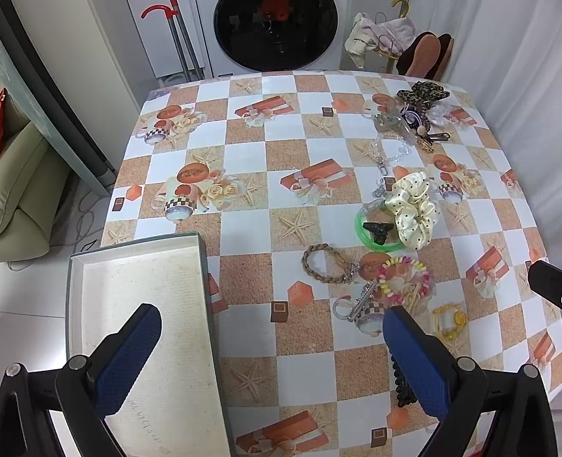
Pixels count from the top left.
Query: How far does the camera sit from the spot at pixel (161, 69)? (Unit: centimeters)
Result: 93.7
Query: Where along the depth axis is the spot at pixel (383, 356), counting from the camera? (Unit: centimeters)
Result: 27.2
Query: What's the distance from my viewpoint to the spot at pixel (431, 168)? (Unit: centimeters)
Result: 38.9
